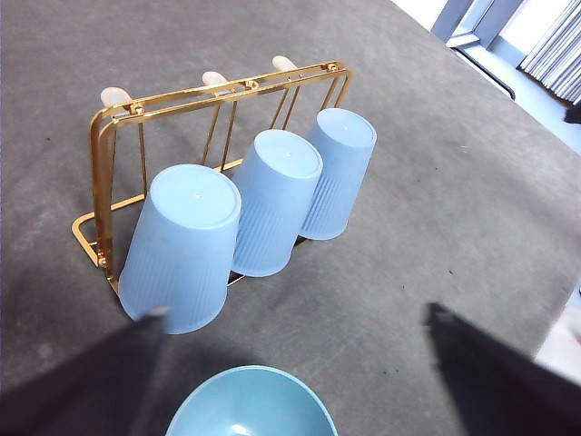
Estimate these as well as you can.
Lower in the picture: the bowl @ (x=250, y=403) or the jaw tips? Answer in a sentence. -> The bowl @ (x=250, y=403) is lower in the picture.
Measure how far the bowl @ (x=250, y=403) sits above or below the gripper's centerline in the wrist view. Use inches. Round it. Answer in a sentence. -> Go 7 inches down.
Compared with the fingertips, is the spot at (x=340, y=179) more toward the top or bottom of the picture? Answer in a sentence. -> The spot at (x=340, y=179) is closer to the top edge than the fingertips.
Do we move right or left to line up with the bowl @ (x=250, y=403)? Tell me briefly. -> From what I can see, left.
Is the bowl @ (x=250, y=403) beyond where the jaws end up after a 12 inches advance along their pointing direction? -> nope
